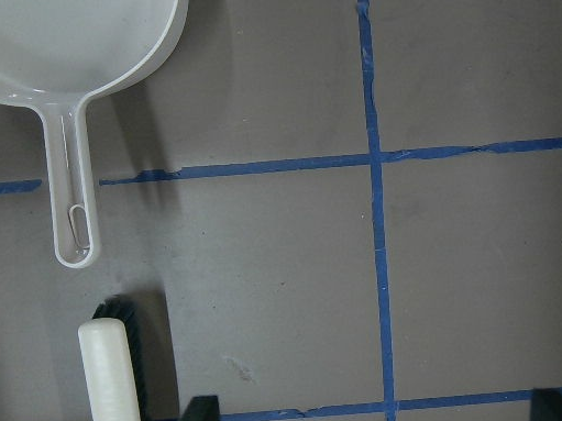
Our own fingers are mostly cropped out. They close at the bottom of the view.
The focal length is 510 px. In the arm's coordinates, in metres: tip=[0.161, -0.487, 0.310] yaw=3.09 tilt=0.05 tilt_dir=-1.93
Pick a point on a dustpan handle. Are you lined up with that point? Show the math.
Dustpan handle: pixel (73, 203)
Where the gripper would land: (342, 260)
Error right in the picture ≈ -0.207 m
Error up in the picture ≈ 0.059 m
Picture right, in the arm's axes = (cos(yaw), sin(yaw)) = (cos(3.09), sin(3.09)) = (-0.999, 0.052)
Picture up, in the arm's axes = (-sin(yaw), cos(yaw)) = (-0.052, -0.999)
Move = error right × picture right + error up × picture up = -0.207 × (-0.999, 0.052) + 0.059 × (-0.052, -0.999) = (0.204, -0.070) m
New position = tip + move = (0.161, -0.487) + (0.204, -0.070) = (0.365, -0.557) m
Distance to move = √(0.204² + (-0.070)²) = 0.216 m
Lined up (within 0.02 m)? 0.216 ≥ 0.02, so no
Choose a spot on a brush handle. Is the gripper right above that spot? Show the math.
Brush handle: pixel (102, 335)
Where the gripper would land: (342, 260)
Error right in the picture ≈ -0.201 m
Error up in the picture ≈ -0.050 m
Picture right, in the arm's axes = (cos(yaw), sin(yaw)) = (cos(3.09), sin(3.09)) = (-0.999, 0.052)
Picture up, in the arm's axes = (-sin(yaw), cos(yaw)) = (-0.052, -0.999)
Move = error right × picture right + error up × picture up = -0.201 × (-0.999, 0.052) + (-0.050) × (-0.052, -0.999) = (0.203, 0.039) m
New position = tip + move = (0.161, -0.487) + (0.203, 0.039) = (0.364, -0.448) m
Distance to move = √(0.203² + 0.039²) = 0.207 m
Lined up (within 0.02 m)? 0.207 ≥ 0.02, so no
